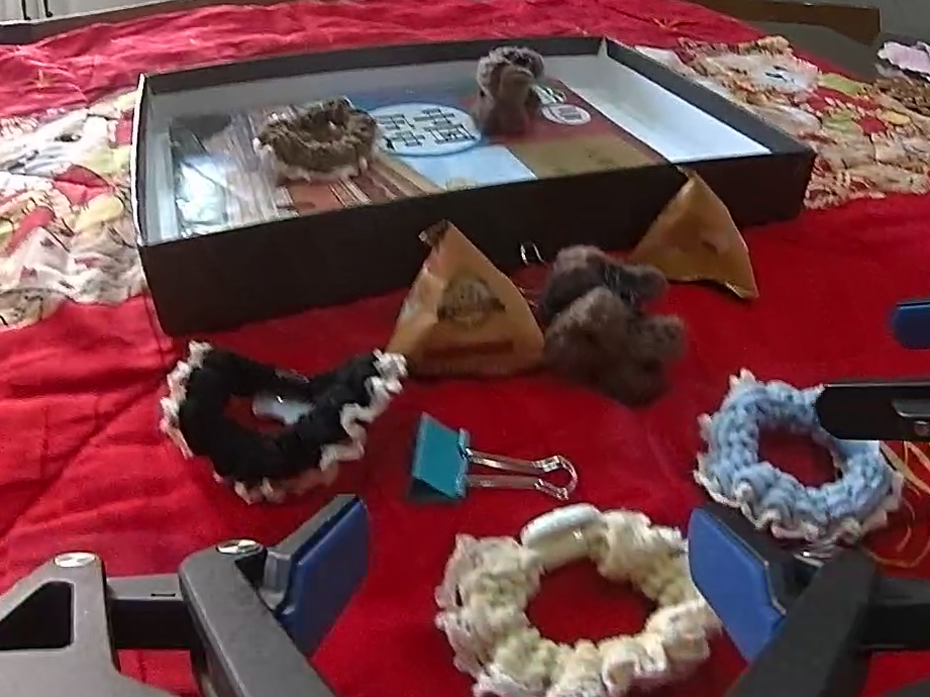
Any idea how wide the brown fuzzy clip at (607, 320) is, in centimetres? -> I'd put it at 5.6 centimetres.
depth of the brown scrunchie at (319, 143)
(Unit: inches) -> Roughly 14.3 inches from the viewpoint.
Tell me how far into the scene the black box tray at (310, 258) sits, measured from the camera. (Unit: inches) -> About 10.5 inches.
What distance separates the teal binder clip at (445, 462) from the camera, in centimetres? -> Estimated at 21.8 centimetres.
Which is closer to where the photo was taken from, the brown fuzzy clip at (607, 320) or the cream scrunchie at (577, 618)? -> That's the cream scrunchie.
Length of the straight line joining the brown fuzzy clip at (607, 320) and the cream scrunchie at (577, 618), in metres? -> 0.098 metres or so.
